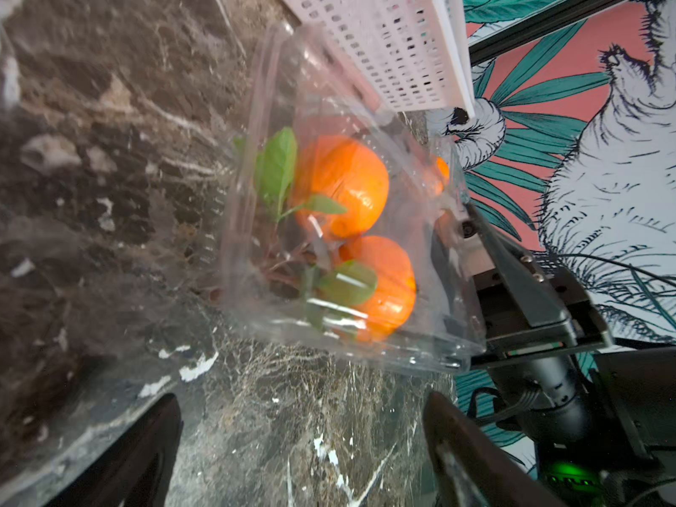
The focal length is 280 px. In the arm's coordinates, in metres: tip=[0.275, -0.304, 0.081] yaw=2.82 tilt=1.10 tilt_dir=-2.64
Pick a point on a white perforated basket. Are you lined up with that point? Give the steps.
White perforated basket: pixel (404, 39)
Going straight down, the gripper lands at: (189, 383)
Error right in the image: about 0.114 m
Error up in the image: about 0.233 m
Image right, in the arm's axes = (cos(yaw), sin(yaw)) = (cos(2.82), sin(2.82)) = (-0.949, 0.316)
Image up, in the arm's axes = (-sin(yaw), cos(yaw)) = (-0.316, -0.949)
Move = error right * image right + error up * image up = 0.114 * (-0.949, 0.316) + 0.233 * (-0.316, -0.949) = (-0.182, -0.185) m
Target = tip + move = (0.275, -0.304) + (-0.182, -0.185) = (0.093, -0.489) m
Distance to move = sqrt((-0.182)^2 + (-0.185)^2) = 0.260 m
Lined up (within 0.02 m)? 0.260 >= 0.02, so no
